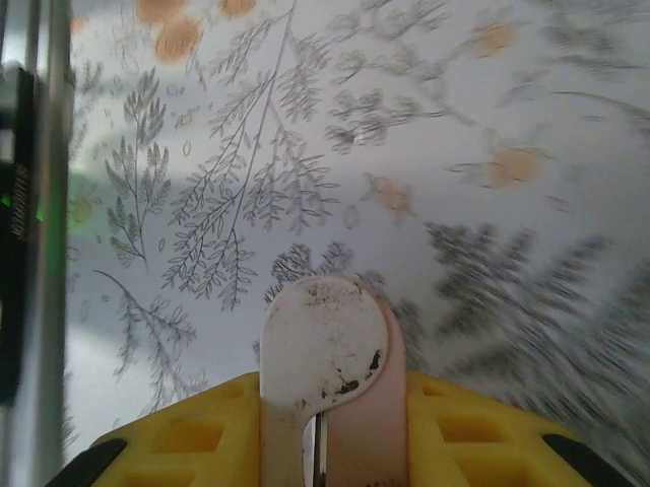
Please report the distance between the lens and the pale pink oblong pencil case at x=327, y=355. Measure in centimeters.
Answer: about 7.9 cm
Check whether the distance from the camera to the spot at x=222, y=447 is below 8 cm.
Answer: yes
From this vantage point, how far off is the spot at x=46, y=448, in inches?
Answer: about 6.0 in
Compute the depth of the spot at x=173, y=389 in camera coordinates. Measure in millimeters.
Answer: about 146 mm
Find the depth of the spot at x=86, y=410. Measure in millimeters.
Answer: about 153 mm
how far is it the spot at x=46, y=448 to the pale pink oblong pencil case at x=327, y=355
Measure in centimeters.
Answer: about 14.6 cm
